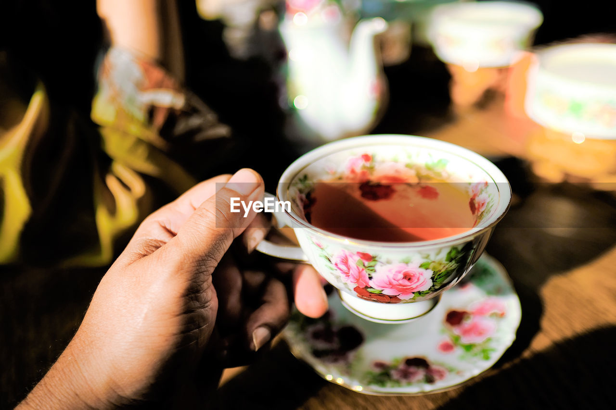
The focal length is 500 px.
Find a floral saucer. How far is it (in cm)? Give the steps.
Pixel: (414, 343)
Edge pixels: (296, 355), (519, 317)
Apparent size = √((519 − 296)² + (355 − 317)²) = 226 px
Physical size ≈ 11.7 cm
Depth = focal length × physical size ÷ apparent size = 500 × 11.7 ÷ 226 = 25.9 cm
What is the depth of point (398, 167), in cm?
29.5
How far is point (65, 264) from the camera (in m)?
0.286
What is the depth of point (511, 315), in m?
0.264
